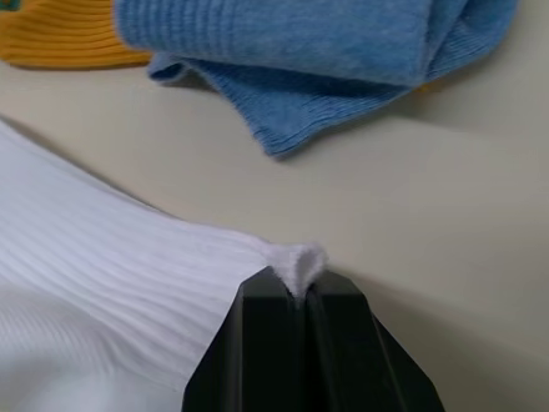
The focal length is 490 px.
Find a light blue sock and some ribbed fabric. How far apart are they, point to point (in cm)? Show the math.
Light blue sock: at (312, 26), depth ~ 11.3 cm
Ribbed fabric: at (20, 289), depth ~ 13.0 cm
Offset across the image ~ 9.9 cm
Depth offset = 13.0 - 11.3 = 1.7 cm
Straight-line distance = sqrt(offset across the image**2 + depth offset**2) = sqrt(9.9**2 + 1.7**2) = 10.0 cm
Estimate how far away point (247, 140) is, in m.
0.138
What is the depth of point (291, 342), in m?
0.069
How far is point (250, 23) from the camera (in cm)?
11.7
